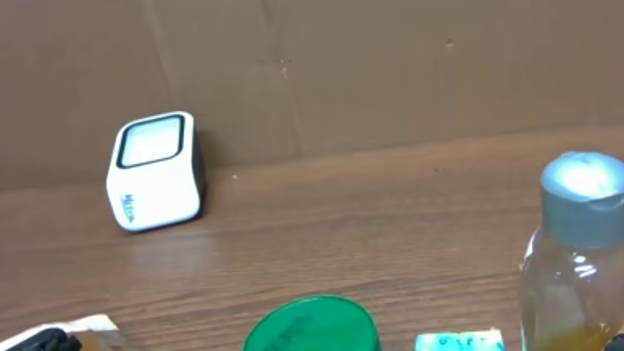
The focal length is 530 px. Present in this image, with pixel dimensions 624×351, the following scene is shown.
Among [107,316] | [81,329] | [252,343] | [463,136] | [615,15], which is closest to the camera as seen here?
[252,343]

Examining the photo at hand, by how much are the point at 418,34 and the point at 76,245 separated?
432mm

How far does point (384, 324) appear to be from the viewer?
361mm

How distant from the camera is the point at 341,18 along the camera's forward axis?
57.1cm

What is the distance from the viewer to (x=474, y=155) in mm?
559

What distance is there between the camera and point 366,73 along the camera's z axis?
595mm

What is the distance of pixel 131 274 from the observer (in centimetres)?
49.6

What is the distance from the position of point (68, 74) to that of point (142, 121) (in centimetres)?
13.8

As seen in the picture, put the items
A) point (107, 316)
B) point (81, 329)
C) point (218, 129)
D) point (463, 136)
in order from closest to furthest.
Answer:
1. point (81, 329)
2. point (107, 316)
3. point (463, 136)
4. point (218, 129)

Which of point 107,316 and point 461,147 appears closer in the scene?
point 107,316

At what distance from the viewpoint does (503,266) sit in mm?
386

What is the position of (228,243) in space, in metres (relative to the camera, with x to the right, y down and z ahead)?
(-0.079, 0.065, 0.508)

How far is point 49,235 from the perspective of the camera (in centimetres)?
61.2

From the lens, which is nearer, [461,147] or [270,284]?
[270,284]

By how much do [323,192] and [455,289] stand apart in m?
0.22

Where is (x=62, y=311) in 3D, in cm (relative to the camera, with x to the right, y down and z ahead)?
(-21.4, 11.7, 46.7)

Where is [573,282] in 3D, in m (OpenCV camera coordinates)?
(0.093, 0.038, 0.179)

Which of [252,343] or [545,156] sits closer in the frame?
[252,343]

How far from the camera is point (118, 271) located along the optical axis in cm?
50.7

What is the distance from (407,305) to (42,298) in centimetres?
33.4

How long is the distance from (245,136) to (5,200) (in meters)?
0.36

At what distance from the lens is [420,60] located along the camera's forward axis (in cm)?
57.6

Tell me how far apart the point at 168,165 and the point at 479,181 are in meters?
0.32
